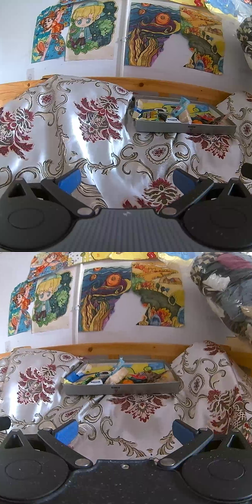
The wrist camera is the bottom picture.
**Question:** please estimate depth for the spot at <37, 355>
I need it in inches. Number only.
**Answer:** 19.8

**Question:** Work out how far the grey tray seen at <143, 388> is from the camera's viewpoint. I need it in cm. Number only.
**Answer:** 40.0

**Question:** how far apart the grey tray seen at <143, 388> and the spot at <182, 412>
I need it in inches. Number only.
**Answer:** 5.0

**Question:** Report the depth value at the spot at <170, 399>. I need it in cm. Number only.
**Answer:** 37.6

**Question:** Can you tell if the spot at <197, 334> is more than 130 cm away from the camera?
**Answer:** Nope

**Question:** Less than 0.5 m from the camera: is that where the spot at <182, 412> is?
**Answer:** Yep

